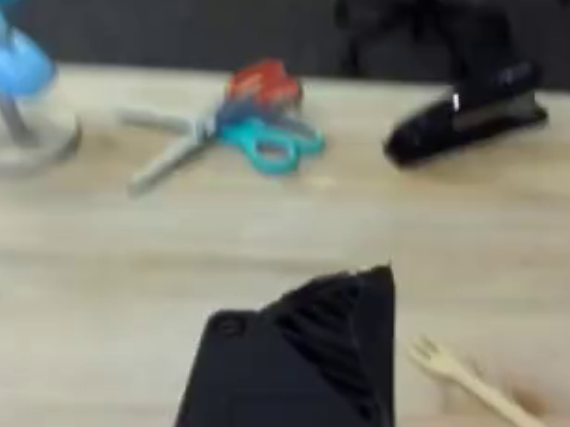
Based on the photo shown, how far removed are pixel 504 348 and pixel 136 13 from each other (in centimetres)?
244.6

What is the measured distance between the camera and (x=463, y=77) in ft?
7.474

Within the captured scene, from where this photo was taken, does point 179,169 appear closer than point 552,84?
Yes

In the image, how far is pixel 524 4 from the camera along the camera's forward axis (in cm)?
263.9

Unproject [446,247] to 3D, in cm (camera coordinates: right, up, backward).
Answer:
(13.6, -2.9, -55.7)

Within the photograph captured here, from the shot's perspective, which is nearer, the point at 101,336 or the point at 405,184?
the point at 101,336

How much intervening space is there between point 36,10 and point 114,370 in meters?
2.491

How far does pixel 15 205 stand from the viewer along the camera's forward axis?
0.617 meters

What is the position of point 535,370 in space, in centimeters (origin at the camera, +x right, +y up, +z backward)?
(18.0, -11.3, -46.3)

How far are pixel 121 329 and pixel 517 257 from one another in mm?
315

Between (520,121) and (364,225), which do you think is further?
(520,121)

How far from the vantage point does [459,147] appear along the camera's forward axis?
2.128 ft

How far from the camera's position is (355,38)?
2445 mm

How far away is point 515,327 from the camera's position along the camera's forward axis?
49.1cm

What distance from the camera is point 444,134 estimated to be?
63.4 cm

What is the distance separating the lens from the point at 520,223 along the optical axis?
0.573m

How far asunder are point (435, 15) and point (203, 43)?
853 mm

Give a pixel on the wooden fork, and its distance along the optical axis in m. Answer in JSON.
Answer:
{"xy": [478, 385], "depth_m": 0.455}
